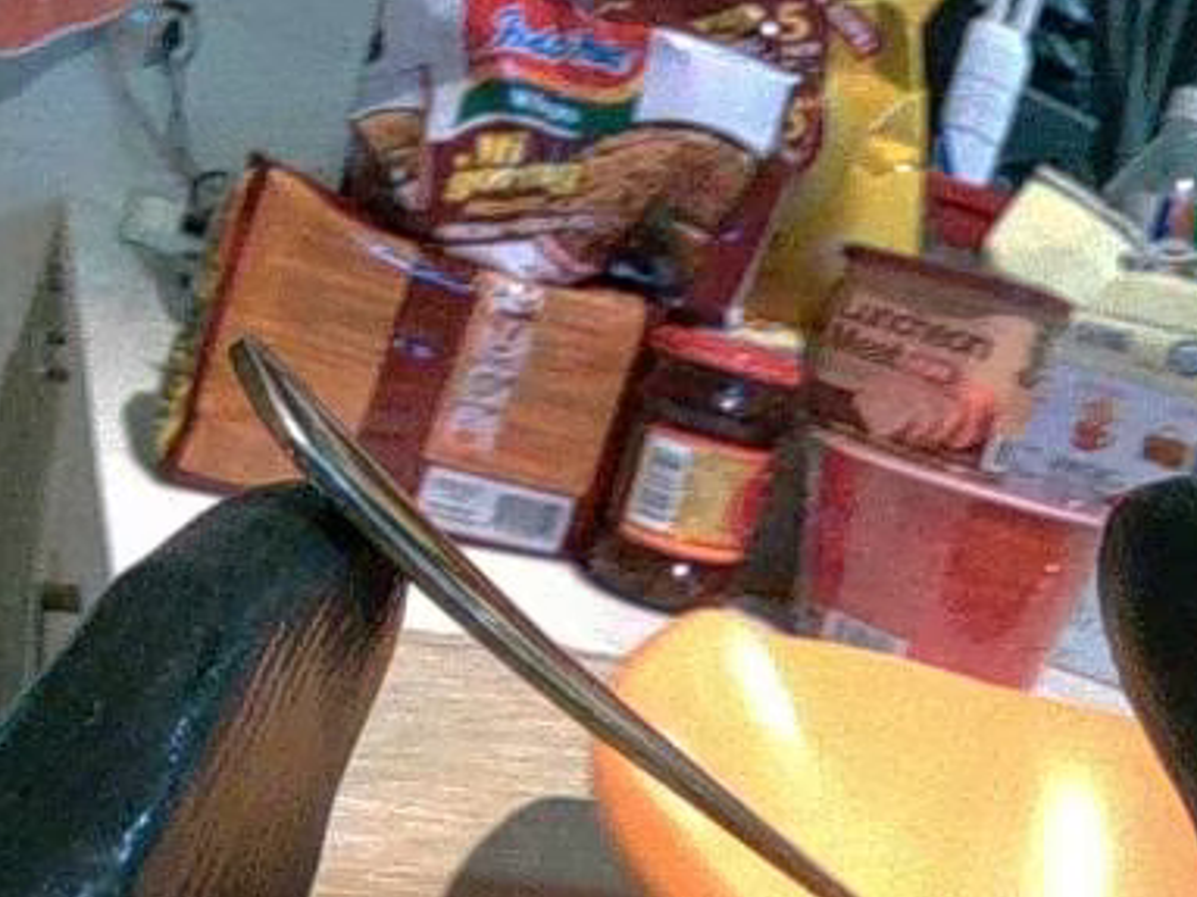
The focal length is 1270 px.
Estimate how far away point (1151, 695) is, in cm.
9.6
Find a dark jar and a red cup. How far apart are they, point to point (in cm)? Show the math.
Dark jar: pixel (717, 398), depth ~ 49.1 cm
Red cup: pixel (926, 564), depth ~ 47.4 cm
Gap across the image ~ 10.0 cm
Depth gap = 49.1 - 47.4 = 1.7 cm
Straight-line distance = sqrt(gap across the image**2 + depth gap**2) = sqrt(10.0**2 + 1.7**2) = 10.1 cm
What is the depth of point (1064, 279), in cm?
58.7
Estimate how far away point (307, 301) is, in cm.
46.2
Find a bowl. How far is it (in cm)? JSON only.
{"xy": [1007, 820], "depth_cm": 25.4}
